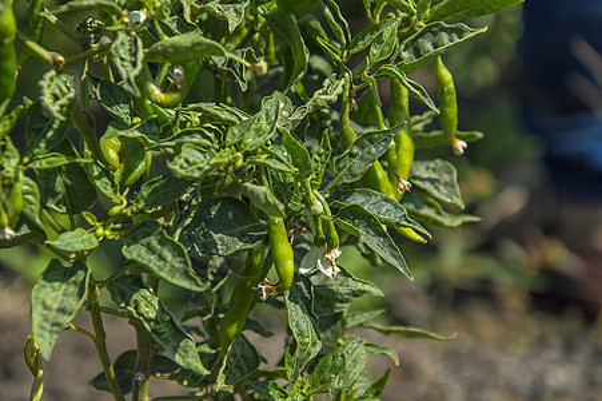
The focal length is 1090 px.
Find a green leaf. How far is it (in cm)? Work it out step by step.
Position in the image: (302, 325)
Edge pixels: (295, 381), (299, 276)
Size in pixels = √((299 − 295)² + (381 − 276)²) = 105 px
Physical size ≈ 4.8 cm
Distance from the camera = focal length × physical size ÷ size in pixels = 1090 × 4.8 ÷ 105 = 49.8 cm
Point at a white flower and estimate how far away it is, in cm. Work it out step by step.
Position in the image: (321, 261)
Edge pixels: (301, 263), (339, 255)
Size in pixels = √((339 − 301)² + (263 − 255)²) = 39 px
Physical size ≈ 1.8 cm
Distance from the camera = focal length × physical size ÷ size in pixels = 1090 × 1.8 ÷ 39 = 50.3 cm
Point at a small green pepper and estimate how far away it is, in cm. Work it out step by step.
Position in the image: (401, 139)
Edge pixels: (398, 80), (399, 199)
Size in pixels = √((399 − 398)² + (199 − 80)²) = 119 px
Physical size ≈ 5.8 cm
Distance from the camera = focal length × physical size ÷ size in pixels = 1090 × 5.8 ÷ 119 = 53.1 cm
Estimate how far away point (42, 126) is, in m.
0.458
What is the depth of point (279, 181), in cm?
47.2
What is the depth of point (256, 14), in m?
0.528
